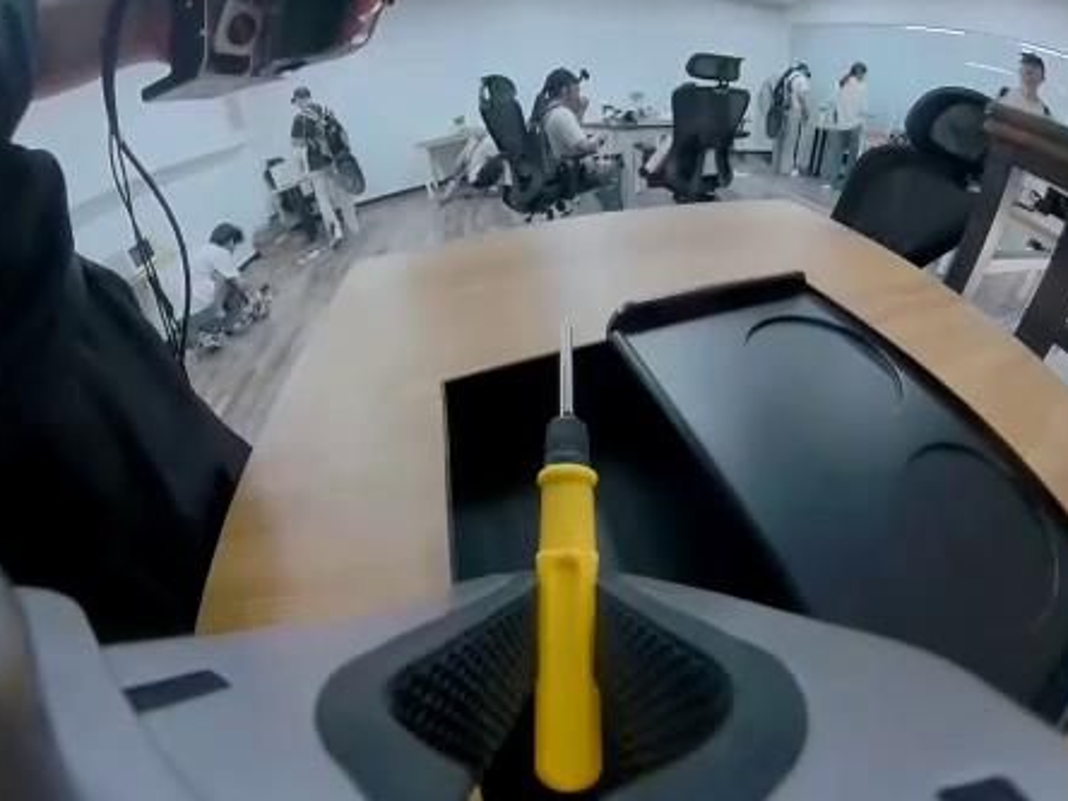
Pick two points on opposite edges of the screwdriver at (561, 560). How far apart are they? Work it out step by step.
Actual size ≈ 1.9 cm
Endpoints: (537, 560), (597, 560)
Apparent size = 597 - 537 = 60 px
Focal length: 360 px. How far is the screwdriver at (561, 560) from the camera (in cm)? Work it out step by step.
Depth = focal length · actual size / apparent size = 360 · 1.9 / 60 = 11.4 cm
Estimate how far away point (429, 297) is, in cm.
39.7
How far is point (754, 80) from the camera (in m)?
3.615
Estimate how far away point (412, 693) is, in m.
0.050
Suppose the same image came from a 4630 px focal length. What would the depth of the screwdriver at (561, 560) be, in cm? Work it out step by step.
Depth = focal length · actual size / apparent size = 4630 · 1.9 / 60 = 146.6 cm
